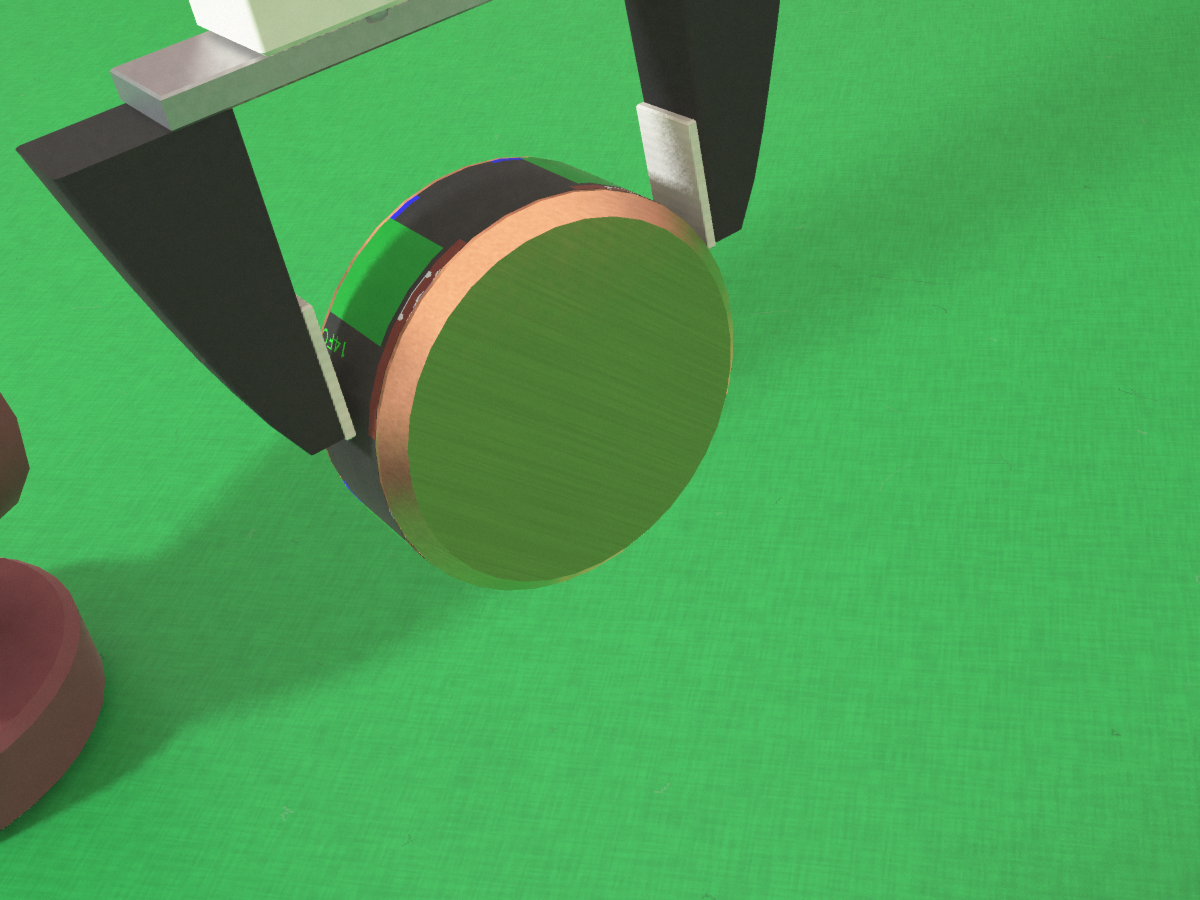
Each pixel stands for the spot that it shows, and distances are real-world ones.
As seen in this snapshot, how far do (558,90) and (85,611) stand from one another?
1.590ft

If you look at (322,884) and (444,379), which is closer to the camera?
(444,379)

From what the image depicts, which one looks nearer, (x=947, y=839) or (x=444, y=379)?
(x=444, y=379)

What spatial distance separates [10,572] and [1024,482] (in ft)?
1.264

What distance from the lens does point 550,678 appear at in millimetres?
526

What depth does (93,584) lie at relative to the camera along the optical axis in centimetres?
60.3

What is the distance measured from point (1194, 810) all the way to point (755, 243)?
1.259 feet

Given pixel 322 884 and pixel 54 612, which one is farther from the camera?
pixel 54 612

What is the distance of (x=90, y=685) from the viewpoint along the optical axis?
53.2 cm

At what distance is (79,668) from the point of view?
52.5cm

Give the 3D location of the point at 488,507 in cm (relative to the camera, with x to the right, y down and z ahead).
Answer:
(-2.2, 1.1, 29.2)

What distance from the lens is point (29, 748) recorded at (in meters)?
0.498

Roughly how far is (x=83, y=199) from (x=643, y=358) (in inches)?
4.52

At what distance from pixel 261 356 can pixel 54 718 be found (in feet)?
0.980

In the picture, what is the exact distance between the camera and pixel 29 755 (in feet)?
1.637

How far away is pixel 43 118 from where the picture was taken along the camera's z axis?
101.6 centimetres

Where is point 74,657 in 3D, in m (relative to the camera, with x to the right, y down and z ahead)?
(-0.183, 0.072, 0.522)

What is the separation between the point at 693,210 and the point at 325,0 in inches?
3.86

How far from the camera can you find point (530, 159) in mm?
301

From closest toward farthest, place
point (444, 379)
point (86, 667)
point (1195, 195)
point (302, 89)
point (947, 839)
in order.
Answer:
point (444, 379), point (947, 839), point (86, 667), point (1195, 195), point (302, 89)

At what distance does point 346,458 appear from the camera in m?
0.292

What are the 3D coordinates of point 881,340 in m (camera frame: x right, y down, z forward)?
(0.125, -0.049, 0.666)

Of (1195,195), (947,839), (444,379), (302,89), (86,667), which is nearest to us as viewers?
(444,379)
